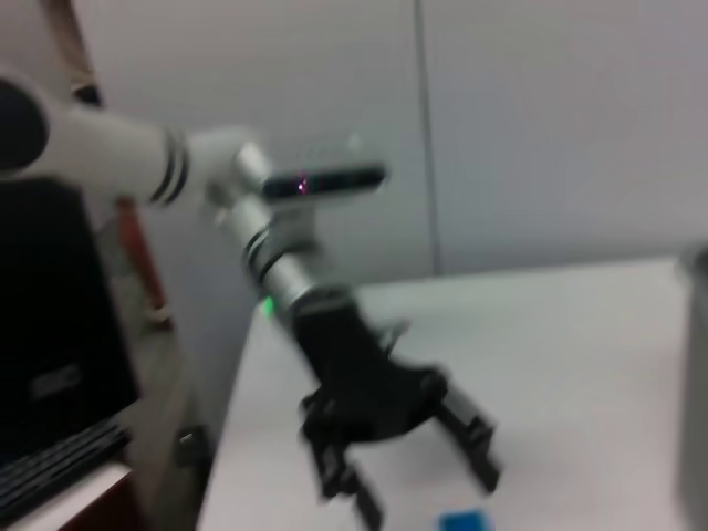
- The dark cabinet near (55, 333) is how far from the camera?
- 74.4 centimetres.
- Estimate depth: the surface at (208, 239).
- 86.7 centimetres.
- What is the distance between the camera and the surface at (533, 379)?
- 61.0 centimetres.
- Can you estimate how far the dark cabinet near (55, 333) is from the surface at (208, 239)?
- 21.5 centimetres.
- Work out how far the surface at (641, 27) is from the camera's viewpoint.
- 68.5 centimetres.
